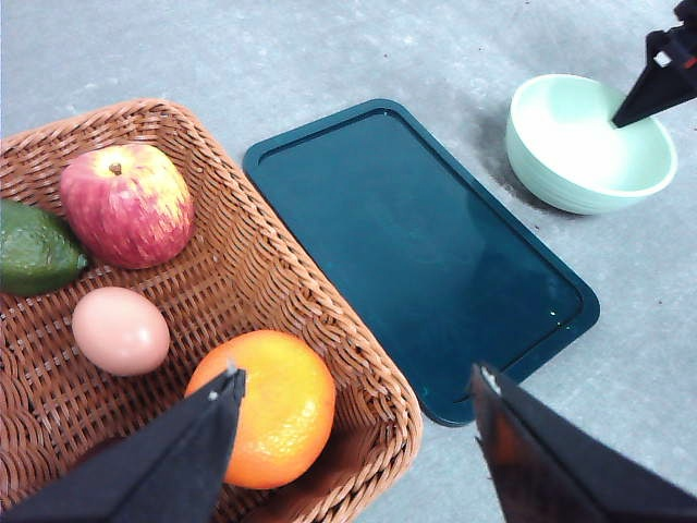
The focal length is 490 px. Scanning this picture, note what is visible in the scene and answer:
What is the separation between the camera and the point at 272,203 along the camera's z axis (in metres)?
0.387

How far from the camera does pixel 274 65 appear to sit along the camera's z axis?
1.583 ft

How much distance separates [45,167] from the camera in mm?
325

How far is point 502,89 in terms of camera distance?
511mm

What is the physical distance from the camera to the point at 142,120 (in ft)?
1.127

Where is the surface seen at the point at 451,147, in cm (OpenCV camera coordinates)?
(8.1, -10.3, 45.2)

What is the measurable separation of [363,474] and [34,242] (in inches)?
8.75

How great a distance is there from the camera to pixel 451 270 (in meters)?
0.375

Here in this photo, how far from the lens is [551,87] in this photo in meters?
0.444

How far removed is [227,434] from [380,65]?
46.1cm

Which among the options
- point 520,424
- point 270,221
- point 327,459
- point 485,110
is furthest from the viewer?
point 485,110

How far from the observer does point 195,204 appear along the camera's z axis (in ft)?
1.152

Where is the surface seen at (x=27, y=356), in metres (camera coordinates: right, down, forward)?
(-0.194, 0.056, 0.289)

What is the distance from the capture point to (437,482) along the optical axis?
295mm

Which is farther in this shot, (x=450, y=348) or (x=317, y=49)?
(x=317, y=49)

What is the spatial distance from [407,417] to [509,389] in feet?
0.486

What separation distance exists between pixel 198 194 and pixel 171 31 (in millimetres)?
243

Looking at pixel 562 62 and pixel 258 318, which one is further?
pixel 562 62

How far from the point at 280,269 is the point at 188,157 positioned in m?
0.115

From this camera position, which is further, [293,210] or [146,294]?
[293,210]

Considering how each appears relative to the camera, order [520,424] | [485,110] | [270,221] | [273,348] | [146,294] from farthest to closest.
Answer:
[485,110]
[146,294]
[270,221]
[273,348]
[520,424]

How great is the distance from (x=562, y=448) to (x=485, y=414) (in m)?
0.029

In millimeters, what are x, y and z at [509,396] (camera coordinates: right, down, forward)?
(32, 29, 108)
